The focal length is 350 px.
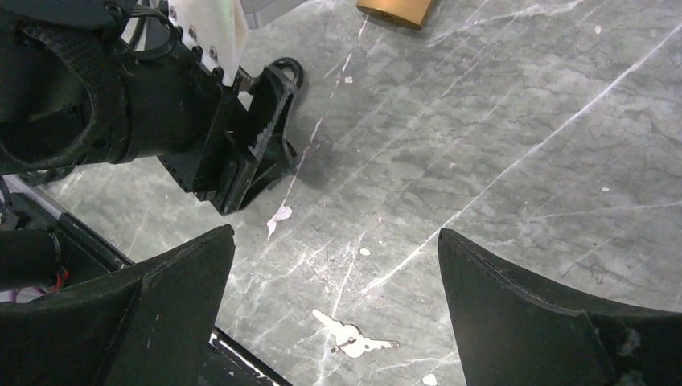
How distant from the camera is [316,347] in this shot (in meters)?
0.292

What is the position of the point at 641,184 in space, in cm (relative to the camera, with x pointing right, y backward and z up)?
(18.9, -22.2, 0.4)

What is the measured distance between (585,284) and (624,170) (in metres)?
0.079

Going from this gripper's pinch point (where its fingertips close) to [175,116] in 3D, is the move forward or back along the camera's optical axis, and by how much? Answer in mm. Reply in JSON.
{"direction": "forward", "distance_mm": 37}

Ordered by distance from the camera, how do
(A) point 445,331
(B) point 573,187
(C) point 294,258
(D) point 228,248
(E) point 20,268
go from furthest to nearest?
(E) point 20,268 > (C) point 294,258 > (A) point 445,331 > (B) point 573,187 > (D) point 228,248

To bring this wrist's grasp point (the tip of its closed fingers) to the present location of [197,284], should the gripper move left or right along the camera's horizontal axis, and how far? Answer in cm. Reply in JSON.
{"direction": "left", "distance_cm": 4.3}

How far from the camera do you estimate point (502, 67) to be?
0.252 meters

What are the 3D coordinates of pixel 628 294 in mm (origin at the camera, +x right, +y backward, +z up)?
(181, -222, -66)

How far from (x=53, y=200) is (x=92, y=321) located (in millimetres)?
460

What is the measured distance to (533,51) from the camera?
0.246 m

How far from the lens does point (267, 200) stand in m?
0.313

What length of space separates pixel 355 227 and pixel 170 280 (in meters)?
0.196

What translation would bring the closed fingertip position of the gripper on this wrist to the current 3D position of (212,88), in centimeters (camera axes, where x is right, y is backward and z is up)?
(-6.6, -3.5, 7.4)

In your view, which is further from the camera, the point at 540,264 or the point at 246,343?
the point at 246,343

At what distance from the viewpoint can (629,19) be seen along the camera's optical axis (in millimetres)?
228

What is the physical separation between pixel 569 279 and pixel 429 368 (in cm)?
11.9

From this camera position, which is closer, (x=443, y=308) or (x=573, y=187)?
(x=573, y=187)

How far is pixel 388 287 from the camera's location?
274 millimetres

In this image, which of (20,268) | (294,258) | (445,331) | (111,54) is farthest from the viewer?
(20,268)

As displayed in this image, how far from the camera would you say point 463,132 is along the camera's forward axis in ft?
0.851

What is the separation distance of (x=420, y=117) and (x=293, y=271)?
167 millimetres

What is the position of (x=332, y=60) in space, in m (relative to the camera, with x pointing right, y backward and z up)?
(-0.013, -0.297, 0.111)

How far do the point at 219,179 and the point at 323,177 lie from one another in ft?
0.310

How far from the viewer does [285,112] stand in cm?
20.4

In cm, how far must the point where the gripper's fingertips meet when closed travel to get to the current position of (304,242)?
15.5

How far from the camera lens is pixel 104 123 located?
0.517 ft

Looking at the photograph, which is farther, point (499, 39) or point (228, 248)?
point (499, 39)
